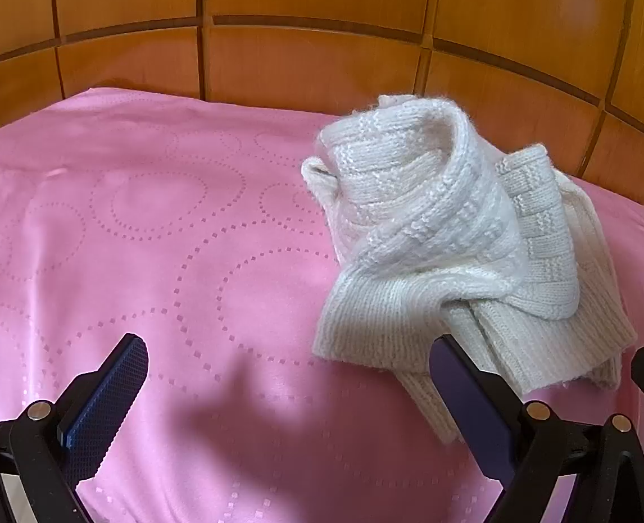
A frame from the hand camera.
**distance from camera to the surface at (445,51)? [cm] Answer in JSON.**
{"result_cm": 50.1}

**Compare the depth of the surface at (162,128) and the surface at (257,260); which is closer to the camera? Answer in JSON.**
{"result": "surface at (257,260)"}

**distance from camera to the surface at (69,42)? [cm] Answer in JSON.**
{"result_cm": 49.6}

